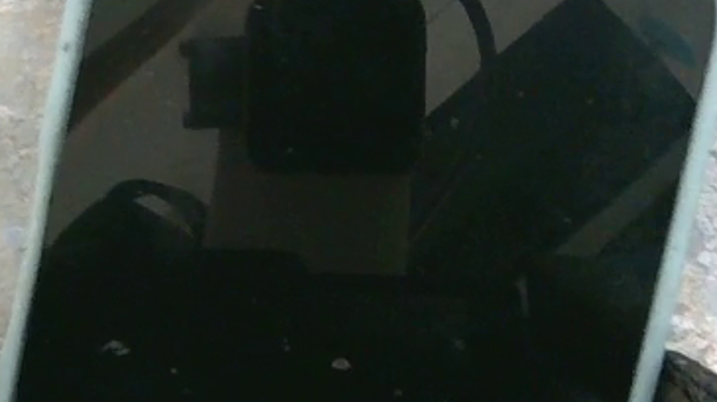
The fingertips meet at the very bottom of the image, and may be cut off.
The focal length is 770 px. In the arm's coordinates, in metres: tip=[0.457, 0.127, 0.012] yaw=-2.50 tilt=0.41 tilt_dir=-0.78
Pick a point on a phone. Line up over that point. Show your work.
Phone: pixel (353, 237)
Spot straight below the gripper: (278, 399)
Offset right in the picture ≈ 0.010 m
Offset up in the picture ≈ 0.020 m
Picture right, in the arm's axes = (cos(yaw), sin(yaw)) = (cos(-2.50), sin(-2.50)) = (-0.801, -0.598)
Picture up, in the arm's axes = (-sin(yaw), cos(yaw)) = (0.598, -0.801)
Move = offset right × picture right + offset up × picture up = 0.010 × (-0.801, -0.598) + 0.020 × (0.598, -0.801) = (0.004, -0.022) m
Target = tip + move = (0.457, 0.127) + (0.004, -0.022) = (0.461, 0.105) m
Distance to move = √(0.004² + (-0.022)²) = 0.022 m
Lined up before the move (within 0.02 m)? 0.022 ≥ 0.02, so no
